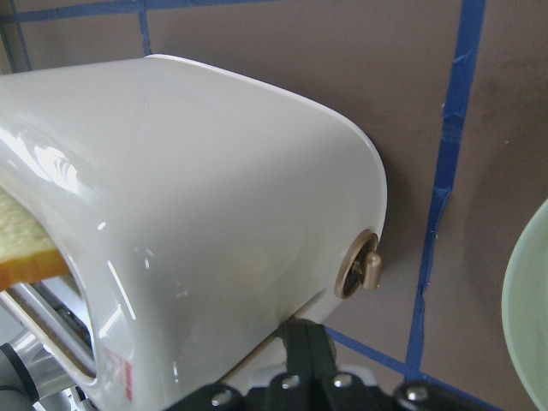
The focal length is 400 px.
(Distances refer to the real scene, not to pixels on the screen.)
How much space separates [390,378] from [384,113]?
0.616 feet

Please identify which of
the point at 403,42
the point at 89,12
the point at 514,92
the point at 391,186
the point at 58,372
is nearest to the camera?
the point at 514,92

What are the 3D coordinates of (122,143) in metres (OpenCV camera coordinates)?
(-0.061, -0.025, 0.158)

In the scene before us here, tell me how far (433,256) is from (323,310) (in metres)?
0.08

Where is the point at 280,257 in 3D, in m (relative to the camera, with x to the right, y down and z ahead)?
(0.002, 0.020, 0.158)

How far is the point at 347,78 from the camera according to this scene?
22.5 centimetres

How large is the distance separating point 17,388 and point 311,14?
709mm

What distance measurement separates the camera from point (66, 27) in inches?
15.37

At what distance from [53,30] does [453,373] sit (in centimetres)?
47.2

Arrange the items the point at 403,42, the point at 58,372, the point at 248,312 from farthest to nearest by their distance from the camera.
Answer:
1. the point at 58,372
2. the point at 403,42
3. the point at 248,312

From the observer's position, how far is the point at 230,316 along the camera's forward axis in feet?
0.47

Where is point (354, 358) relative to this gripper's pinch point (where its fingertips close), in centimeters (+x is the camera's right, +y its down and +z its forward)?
(4.7, 5.7, 14.0)

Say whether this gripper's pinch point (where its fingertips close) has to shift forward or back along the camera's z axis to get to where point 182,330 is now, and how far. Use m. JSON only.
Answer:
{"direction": "back", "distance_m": 0.029}

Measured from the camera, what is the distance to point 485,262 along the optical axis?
21.2cm

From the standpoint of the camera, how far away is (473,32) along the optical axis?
0.588 feet

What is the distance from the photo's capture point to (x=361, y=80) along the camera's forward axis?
22.0 cm

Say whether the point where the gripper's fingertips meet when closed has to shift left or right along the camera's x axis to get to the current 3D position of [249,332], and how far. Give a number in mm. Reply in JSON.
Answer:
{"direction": "left", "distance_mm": 22}

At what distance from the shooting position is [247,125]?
0.19 metres

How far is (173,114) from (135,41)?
182 millimetres

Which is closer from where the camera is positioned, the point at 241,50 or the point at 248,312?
the point at 248,312

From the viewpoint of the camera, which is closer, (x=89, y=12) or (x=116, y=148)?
(x=116, y=148)

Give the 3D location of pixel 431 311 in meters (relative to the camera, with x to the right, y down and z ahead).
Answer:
(0.095, 0.065, 0.243)

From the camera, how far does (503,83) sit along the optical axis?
7.04 inches

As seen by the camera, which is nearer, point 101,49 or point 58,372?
point 101,49

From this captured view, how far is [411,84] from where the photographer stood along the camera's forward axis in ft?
0.67

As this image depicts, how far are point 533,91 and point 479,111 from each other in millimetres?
23

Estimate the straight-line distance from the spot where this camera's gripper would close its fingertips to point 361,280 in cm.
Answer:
6.5
